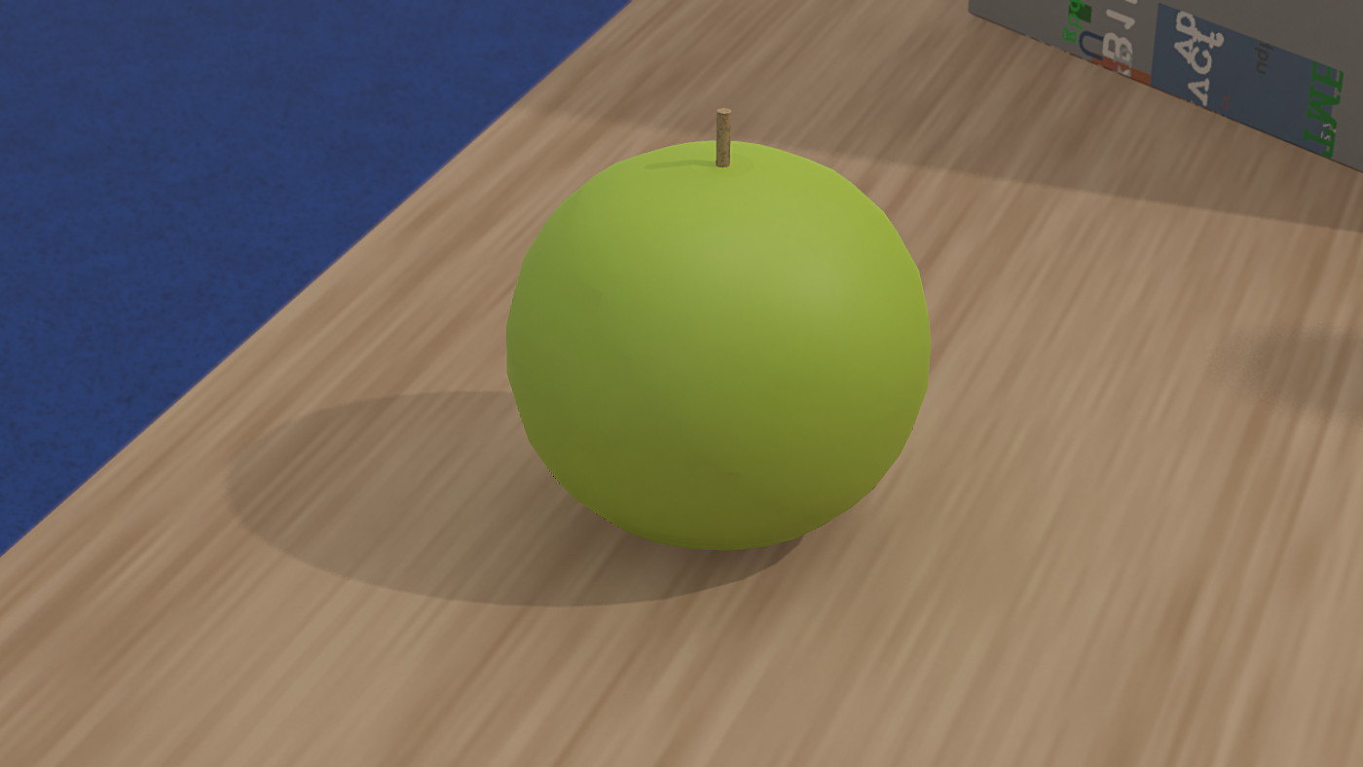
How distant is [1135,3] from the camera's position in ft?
2.318

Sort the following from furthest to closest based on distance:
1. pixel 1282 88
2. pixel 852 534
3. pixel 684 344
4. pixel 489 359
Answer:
pixel 1282 88 > pixel 489 359 > pixel 852 534 > pixel 684 344

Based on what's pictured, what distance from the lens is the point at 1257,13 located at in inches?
26.58

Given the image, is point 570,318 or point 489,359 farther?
point 489,359

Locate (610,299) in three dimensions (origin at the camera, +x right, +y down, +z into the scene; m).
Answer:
(-0.012, -0.014, 0.468)

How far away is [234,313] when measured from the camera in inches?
104.89

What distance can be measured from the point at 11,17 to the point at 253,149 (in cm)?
53.4

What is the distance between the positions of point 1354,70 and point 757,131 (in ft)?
0.474

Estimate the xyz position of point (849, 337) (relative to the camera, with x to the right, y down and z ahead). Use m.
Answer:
(0.029, -0.008, 0.469)

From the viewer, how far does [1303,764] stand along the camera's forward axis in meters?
0.448

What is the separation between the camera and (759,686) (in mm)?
466

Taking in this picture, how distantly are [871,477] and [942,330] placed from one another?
0.348 feet

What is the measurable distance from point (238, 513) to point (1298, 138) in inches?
11.71

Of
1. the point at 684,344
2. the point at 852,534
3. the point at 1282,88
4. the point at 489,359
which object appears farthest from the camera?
the point at 1282,88

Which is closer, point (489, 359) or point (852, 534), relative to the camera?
point (852, 534)

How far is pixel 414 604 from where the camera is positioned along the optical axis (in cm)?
48.7

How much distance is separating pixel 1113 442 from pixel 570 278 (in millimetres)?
129

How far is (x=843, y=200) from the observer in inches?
19.03

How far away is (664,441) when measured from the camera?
0.467m

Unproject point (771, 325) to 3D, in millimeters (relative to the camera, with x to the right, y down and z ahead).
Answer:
(15, -10, 463)

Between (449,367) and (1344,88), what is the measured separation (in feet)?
0.777

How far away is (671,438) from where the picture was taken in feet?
1.531
